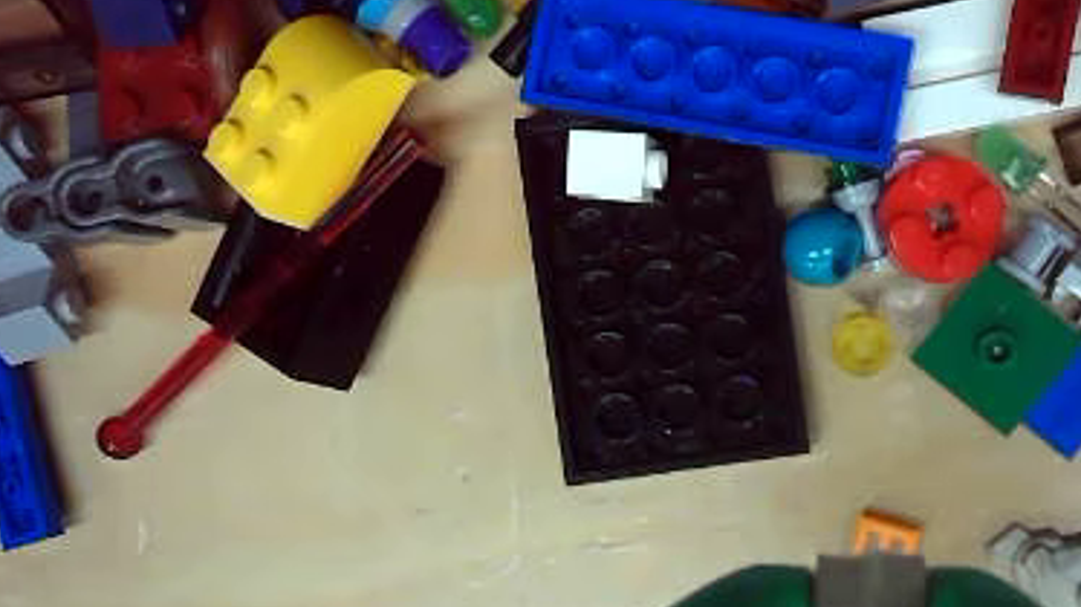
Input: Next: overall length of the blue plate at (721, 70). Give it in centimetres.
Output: 7.0 centimetres
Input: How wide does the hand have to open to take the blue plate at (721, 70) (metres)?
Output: 0.025 metres
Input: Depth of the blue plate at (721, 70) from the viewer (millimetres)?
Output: 190 millimetres
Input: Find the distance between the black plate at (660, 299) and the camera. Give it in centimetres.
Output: 19.9 centimetres
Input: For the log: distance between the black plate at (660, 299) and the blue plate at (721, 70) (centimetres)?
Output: 4.5 centimetres
